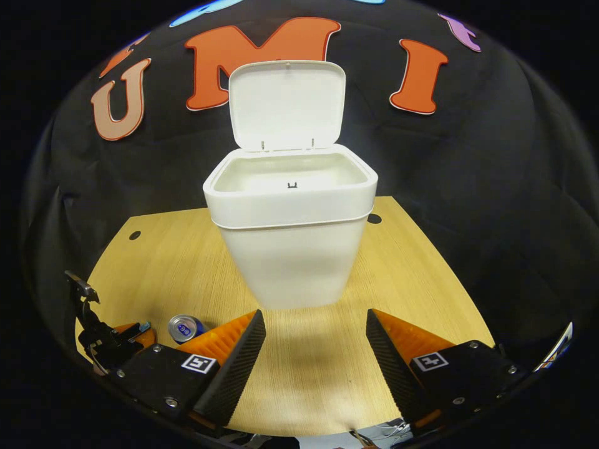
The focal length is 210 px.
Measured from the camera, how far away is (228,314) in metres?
0.331

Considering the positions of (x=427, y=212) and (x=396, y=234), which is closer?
(x=396, y=234)

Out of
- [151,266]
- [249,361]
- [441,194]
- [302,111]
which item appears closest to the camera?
[249,361]

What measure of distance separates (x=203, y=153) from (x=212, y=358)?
54.8 centimetres

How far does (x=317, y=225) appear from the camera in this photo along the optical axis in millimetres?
210

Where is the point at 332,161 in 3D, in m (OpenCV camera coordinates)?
(0.058, -0.129, 0.338)

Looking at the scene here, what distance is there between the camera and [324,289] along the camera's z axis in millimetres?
308

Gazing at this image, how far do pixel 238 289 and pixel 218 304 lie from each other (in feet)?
0.185

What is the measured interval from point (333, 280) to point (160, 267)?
1.456 ft

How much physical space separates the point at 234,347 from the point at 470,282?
3.102ft

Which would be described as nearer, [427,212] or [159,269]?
[159,269]

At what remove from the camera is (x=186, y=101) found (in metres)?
0.336

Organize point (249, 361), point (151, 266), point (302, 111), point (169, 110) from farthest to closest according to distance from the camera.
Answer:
1. point (151, 266)
2. point (169, 110)
3. point (302, 111)
4. point (249, 361)

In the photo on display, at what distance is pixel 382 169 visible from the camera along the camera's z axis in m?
0.565

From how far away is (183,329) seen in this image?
0.681 ft

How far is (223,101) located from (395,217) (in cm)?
61.6

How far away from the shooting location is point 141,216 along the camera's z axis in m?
0.628

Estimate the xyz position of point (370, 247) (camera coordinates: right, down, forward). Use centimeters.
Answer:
(17.9, 6.6, 47.5)

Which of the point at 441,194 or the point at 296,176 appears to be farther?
the point at 441,194

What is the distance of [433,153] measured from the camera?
500 mm

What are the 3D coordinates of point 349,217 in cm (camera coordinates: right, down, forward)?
(5.3, -0.8, 20.7)

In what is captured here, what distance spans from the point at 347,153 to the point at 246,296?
35.4 cm

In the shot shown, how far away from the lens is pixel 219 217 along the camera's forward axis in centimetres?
19.9
